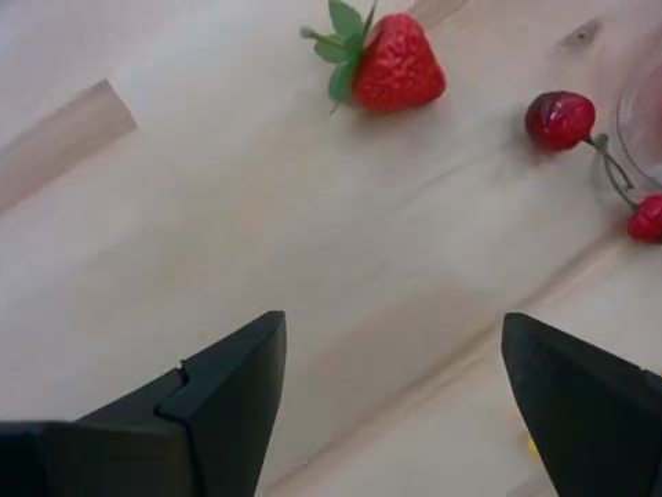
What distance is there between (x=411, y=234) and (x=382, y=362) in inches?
1.97

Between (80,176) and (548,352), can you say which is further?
(80,176)

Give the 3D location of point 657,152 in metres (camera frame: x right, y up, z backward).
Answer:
(0.128, 0.038, -0.168)

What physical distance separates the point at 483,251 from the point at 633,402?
111 mm

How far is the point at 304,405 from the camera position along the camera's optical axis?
16.9cm

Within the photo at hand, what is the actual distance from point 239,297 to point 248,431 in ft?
0.310

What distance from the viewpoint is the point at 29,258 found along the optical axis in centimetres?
17.5

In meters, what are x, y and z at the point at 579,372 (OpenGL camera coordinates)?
(0.042, -0.021, -0.073)

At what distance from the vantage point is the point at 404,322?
0.169 meters

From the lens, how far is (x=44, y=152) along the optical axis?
0.176 m

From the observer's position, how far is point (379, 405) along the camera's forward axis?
168mm

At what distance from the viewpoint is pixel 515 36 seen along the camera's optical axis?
0.172 metres

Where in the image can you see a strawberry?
(386, 69)

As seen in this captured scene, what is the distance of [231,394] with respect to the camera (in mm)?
72

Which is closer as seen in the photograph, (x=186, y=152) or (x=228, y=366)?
(x=228, y=366)

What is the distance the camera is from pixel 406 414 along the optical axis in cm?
16.8

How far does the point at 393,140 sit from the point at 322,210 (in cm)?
3.9
